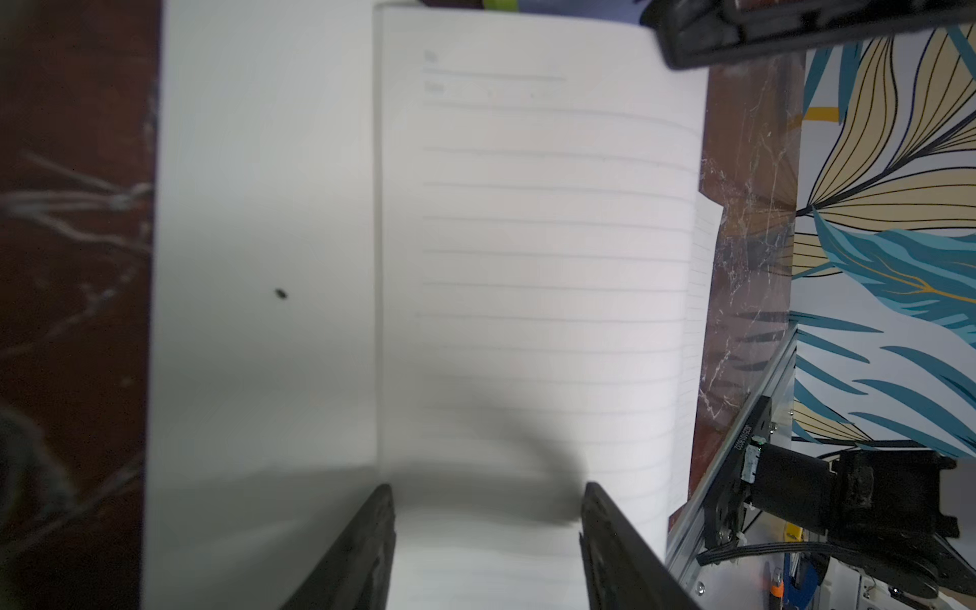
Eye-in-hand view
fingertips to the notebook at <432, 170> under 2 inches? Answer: No
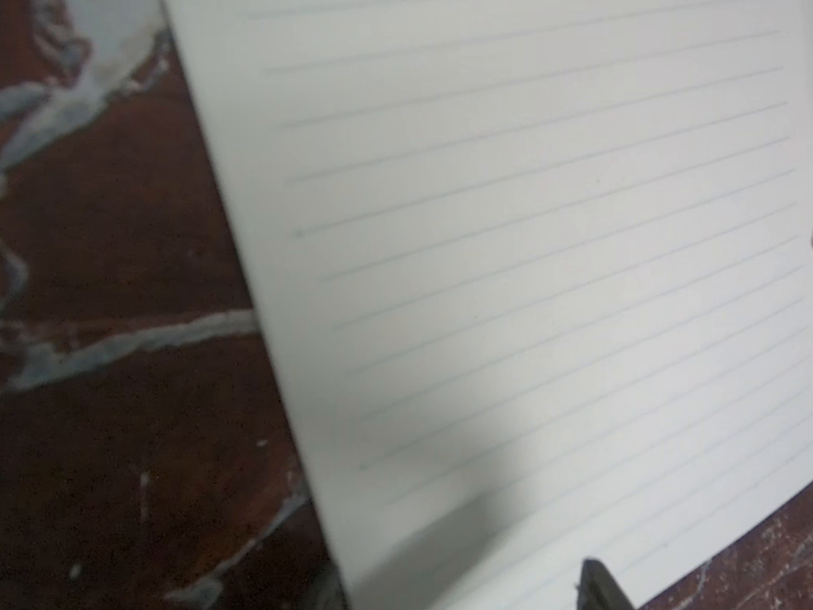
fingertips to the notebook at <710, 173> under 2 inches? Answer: No
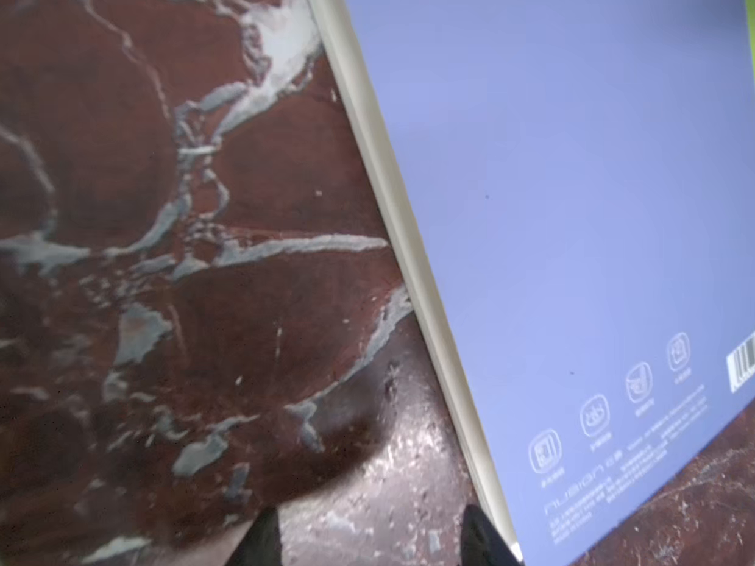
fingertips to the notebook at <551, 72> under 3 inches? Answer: No
